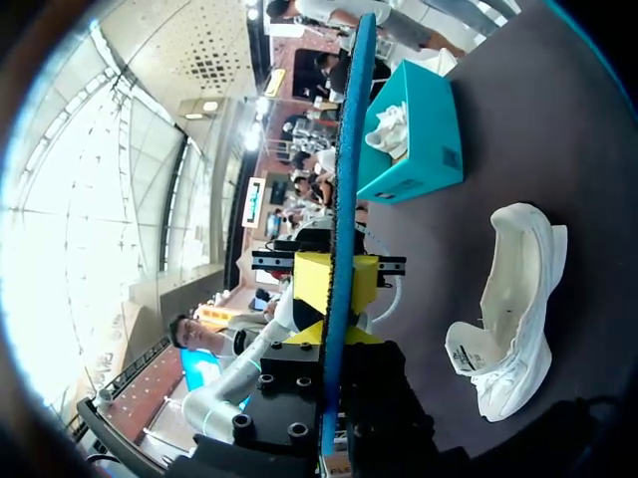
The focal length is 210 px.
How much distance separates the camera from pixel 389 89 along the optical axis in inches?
17.75

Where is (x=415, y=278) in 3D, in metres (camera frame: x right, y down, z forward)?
(0.211, 0.086, 0.510)

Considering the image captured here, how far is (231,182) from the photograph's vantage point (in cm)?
619.2

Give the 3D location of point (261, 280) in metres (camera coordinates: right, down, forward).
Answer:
(-2.310, 1.136, 6.417)

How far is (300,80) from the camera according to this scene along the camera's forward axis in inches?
180.55

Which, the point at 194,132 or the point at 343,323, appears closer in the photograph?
the point at 343,323

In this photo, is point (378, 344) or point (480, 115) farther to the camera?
point (480, 115)

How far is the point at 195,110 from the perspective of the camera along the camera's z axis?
4.15m

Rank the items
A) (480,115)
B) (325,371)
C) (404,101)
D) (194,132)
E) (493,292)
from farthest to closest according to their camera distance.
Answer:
1. (194,132)
2. (404,101)
3. (480,115)
4. (493,292)
5. (325,371)

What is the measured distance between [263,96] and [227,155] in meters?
2.18

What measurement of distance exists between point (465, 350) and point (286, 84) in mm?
6804

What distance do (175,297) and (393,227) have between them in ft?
20.68

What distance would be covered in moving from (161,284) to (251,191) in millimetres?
4086

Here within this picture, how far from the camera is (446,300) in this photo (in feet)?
1.25

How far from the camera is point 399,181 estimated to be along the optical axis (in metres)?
0.45

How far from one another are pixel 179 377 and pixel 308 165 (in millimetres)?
4109

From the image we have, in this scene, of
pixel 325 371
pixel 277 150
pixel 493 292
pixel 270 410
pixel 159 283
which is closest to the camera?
pixel 270 410

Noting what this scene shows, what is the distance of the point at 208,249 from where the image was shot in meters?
6.25

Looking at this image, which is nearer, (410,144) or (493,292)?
(493,292)

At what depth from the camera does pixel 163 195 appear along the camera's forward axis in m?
4.28

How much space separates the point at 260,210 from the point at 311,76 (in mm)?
4514

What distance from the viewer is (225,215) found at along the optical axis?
6452mm

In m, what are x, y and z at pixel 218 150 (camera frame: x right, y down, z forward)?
(-3.506, -2.881, 5.261)
